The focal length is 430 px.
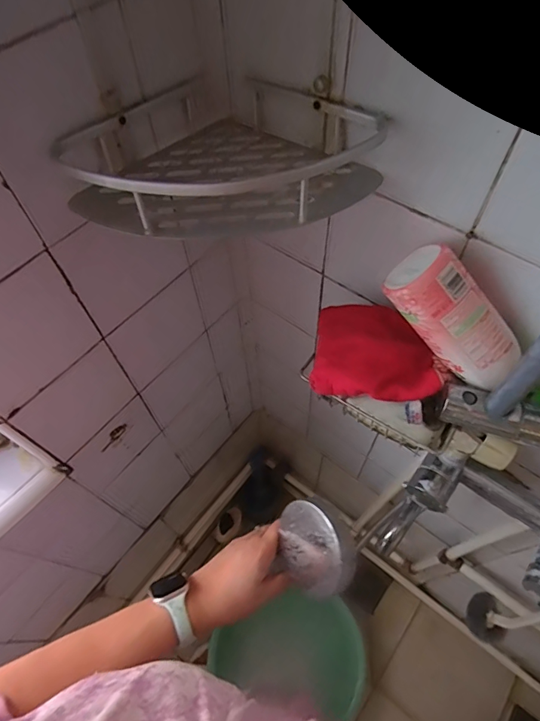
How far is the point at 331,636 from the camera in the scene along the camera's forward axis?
1.209 metres

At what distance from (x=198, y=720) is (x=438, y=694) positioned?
51.66 inches

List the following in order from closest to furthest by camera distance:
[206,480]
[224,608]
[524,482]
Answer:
[224,608] → [524,482] → [206,480]

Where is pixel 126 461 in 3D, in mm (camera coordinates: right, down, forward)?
(-253, 177, 763)

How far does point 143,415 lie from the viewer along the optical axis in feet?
2.391

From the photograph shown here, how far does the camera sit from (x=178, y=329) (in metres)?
0.669

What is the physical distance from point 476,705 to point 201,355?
1.277 meters

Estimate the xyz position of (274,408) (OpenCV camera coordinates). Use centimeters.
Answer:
(1.2, 13.2, 118.8)

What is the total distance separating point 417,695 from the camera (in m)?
1.245

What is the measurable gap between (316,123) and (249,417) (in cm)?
83.0

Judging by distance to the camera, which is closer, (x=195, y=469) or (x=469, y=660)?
(x=195, y=469)

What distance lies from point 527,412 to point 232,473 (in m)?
1.042

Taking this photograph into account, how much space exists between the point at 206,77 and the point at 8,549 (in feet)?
2.204

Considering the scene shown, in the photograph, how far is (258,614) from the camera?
1.248 metres

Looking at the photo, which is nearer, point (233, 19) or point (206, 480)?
point (233, 19)

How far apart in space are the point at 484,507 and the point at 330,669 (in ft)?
2.124

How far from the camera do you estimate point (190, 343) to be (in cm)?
71.9

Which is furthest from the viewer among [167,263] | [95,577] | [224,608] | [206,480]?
[206,480]

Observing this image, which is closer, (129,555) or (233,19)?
(233,19)

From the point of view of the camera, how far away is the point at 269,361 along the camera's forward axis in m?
1.001

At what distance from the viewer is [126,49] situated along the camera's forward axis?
0.375 metres

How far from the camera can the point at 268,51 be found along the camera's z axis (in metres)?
0.421

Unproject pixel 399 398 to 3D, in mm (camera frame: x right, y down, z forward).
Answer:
(133, 39, 443)
